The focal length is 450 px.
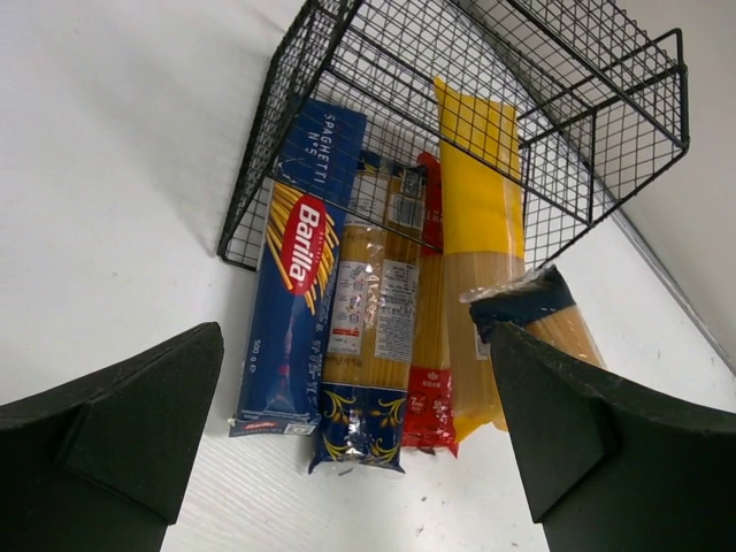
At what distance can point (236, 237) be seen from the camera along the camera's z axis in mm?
365

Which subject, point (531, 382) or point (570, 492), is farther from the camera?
point (531, 382)

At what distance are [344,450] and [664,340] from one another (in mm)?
594

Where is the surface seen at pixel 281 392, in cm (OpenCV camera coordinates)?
(-6.2, 7.6, 31.0)

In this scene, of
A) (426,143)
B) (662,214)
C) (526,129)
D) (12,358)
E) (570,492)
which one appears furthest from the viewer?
(662,214)

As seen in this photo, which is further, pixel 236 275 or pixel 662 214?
pixel 662 214

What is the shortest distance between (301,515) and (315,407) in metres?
0.090

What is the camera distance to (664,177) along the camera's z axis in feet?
2.048

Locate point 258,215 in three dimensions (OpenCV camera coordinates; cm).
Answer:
(-9.5, -5.6, 37.7)

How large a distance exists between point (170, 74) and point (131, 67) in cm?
2.8

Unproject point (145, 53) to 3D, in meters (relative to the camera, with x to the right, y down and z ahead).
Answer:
(-0.178, -0.181, 0.351)

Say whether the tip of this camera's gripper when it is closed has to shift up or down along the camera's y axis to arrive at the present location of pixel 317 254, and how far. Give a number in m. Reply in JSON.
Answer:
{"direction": "up", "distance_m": 0.037}

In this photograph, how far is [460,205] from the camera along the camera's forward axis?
1.181 ft

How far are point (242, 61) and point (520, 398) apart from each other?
38.6cm

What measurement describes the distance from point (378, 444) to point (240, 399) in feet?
0.390

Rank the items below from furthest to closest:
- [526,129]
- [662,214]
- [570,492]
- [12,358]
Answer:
[662,214], [526,129], [12,358], [570,492]

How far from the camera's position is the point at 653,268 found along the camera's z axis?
717 millimetres

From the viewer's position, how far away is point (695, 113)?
541 mm

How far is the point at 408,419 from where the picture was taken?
0.395m

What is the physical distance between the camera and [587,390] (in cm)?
8.7

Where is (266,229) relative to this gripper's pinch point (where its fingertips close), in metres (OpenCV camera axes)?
(-0.075, -0.057, 0.198)

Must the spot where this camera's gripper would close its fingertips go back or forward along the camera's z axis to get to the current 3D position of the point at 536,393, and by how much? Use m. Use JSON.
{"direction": "back", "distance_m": 0.039}

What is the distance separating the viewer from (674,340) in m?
0.713

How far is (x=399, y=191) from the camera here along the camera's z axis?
416mm

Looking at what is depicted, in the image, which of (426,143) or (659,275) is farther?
(659,275)

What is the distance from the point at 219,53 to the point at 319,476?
0.368 metres

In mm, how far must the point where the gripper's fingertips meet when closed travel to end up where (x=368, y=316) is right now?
232
